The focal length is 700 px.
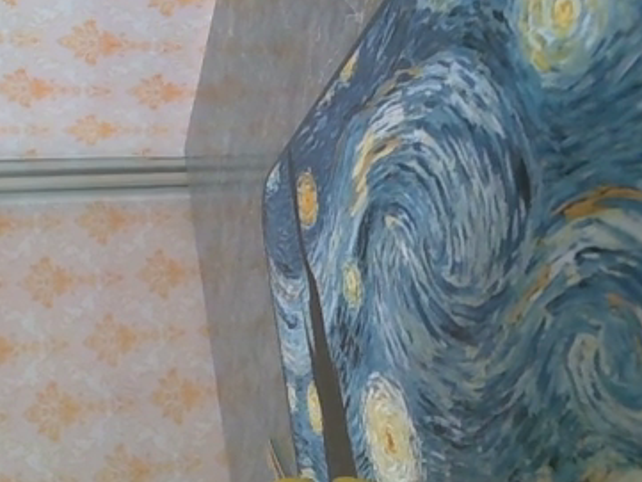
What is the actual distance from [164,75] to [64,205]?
217 millimetres

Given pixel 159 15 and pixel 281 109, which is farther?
pixel 159 15

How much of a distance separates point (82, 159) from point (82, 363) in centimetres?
23.1

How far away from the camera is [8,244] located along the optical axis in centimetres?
76.0

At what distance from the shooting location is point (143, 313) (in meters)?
0.77

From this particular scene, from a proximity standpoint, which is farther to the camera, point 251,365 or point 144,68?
point 144,68

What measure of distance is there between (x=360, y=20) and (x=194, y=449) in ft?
1.80

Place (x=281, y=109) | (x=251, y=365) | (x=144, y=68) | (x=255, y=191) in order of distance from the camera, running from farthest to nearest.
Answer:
1. (x=144, y=68)
2. (x=251, y=365)
3. (x=255, y=191)
4. (x=281, y=109)

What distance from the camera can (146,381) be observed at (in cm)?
74.3

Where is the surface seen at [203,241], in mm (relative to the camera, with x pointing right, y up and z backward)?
(-119, 0, -708)

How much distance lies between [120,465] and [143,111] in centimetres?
36.5

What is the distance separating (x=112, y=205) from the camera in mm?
812

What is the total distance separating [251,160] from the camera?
0.50 meters

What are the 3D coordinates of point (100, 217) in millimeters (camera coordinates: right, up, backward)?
(-253, 26, -802)

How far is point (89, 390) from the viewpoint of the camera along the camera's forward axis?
2.371 feet

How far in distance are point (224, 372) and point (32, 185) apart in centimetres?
31.7

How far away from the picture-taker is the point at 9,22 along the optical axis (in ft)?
1.92

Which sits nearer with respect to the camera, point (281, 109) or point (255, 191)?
point (281, 109)

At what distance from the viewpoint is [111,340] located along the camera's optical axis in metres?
0.75

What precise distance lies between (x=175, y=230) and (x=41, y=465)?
0.29 meters

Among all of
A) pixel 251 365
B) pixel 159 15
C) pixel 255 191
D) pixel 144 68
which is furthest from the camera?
pixel 144 68

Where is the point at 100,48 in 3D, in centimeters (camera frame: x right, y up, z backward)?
(-20.0, 17.4, -63.3)

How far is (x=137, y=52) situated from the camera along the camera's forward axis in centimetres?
64.6
